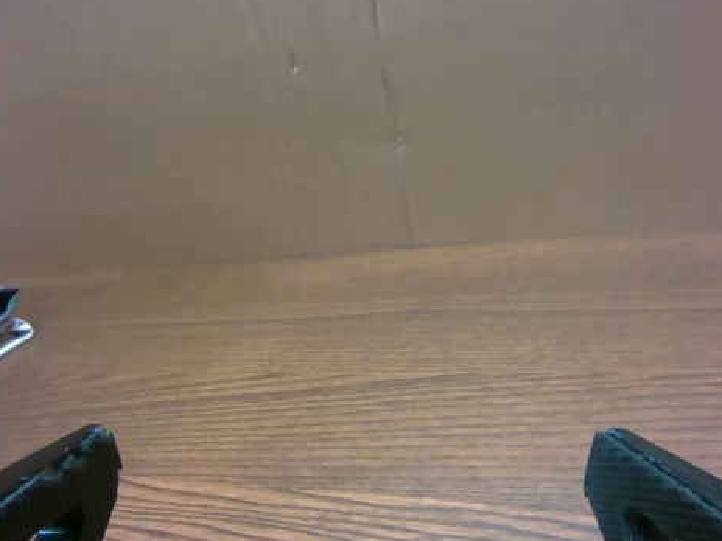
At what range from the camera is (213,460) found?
363mm

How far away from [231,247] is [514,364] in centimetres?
43.7

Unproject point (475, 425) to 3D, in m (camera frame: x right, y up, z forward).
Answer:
(0.079, -0.108, 0.352)

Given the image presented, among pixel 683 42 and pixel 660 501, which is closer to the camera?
pixel 660 501

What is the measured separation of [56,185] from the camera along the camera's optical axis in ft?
2.311

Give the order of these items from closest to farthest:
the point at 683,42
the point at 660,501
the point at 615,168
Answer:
the point at 660,501, the point at 683,42, the point at 615,168

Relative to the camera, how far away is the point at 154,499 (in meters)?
0.338

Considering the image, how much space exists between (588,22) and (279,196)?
0.392 m

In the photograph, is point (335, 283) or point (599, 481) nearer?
point (599, 481)

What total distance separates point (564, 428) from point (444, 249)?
12.59 inches

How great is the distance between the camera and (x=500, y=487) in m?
0.304

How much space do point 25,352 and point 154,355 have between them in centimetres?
18.5

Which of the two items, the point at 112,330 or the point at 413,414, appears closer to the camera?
the point at 413,414

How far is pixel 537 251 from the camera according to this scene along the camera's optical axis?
0.578 m

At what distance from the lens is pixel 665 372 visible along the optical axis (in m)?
0.366

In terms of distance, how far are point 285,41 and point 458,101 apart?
201 millimetres

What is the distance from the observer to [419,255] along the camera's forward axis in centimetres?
62.4

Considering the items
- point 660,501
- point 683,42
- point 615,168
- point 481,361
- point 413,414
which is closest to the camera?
point 660,501

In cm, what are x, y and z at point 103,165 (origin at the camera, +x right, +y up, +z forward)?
(-34.9, 14.2, 67.4)

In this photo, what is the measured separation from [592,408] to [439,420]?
0.104 meters

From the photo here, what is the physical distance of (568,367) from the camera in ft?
1.277

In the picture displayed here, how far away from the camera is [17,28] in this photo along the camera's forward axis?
23.63 inches

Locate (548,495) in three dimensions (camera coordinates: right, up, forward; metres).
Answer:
(0.109, -0.130, 0.293)
